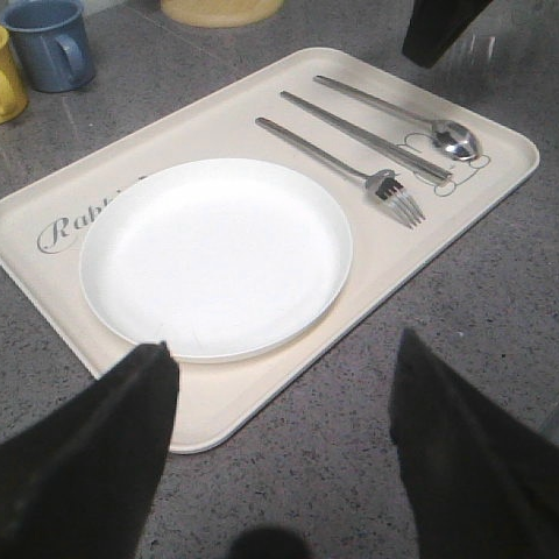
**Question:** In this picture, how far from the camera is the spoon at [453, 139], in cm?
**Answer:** 48.1 centimetres

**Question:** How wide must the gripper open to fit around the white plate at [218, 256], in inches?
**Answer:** 7.1 inches

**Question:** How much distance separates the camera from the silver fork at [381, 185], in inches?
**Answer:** 17.1 inches

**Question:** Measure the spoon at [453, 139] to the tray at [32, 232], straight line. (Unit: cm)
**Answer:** 34.4 centimetres

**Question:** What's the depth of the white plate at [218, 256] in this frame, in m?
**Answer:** 0.403 metres

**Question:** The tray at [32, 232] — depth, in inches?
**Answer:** 16.9 inches

